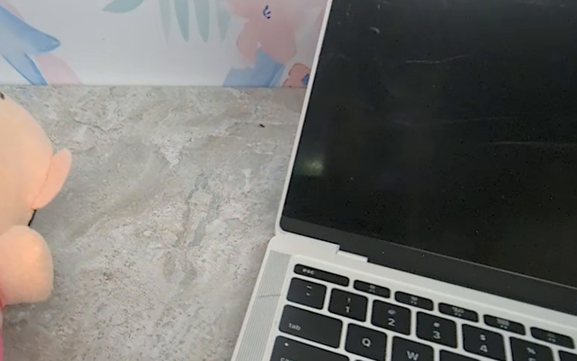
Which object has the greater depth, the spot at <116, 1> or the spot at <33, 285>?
The spot at <116, 1>.
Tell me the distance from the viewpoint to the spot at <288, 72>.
Approximately 0.477m.
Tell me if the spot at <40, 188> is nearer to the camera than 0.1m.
No.
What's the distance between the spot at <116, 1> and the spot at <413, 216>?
Approximately 0.294m.
